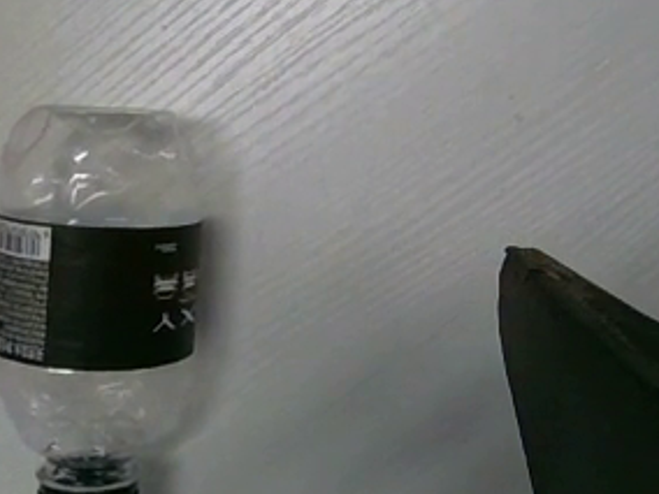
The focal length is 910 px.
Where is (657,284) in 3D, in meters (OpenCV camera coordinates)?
(0.105, 0.011, 0.300)

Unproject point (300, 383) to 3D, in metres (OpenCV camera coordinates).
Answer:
(-0.010, 0.046, 0.315)

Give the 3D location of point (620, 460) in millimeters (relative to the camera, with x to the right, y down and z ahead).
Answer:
(31, 22, 100)

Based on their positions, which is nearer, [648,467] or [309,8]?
[648,467]

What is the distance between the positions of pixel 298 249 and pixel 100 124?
0.082 metres

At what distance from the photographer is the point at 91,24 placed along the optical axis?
1.007 feet

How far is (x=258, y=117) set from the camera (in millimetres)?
306

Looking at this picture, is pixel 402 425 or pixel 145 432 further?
pixel 402 425

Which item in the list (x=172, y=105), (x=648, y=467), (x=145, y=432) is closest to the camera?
(x=648, y=467)

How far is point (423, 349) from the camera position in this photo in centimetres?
31.0

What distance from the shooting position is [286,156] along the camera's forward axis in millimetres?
306

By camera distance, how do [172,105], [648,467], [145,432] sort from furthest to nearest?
[172,105] > [145,432] > [648,467]

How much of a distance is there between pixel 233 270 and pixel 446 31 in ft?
0.352

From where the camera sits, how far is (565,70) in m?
0.295

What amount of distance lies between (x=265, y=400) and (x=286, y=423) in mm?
11

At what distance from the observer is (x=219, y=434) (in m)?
0.320

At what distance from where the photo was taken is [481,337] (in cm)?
30.7

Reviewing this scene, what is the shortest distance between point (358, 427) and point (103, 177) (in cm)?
12.2

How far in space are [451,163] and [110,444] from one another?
5.50 inches

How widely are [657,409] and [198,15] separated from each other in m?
0.245

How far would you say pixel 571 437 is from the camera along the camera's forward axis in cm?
11.6

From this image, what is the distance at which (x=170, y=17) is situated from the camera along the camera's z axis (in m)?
0.304
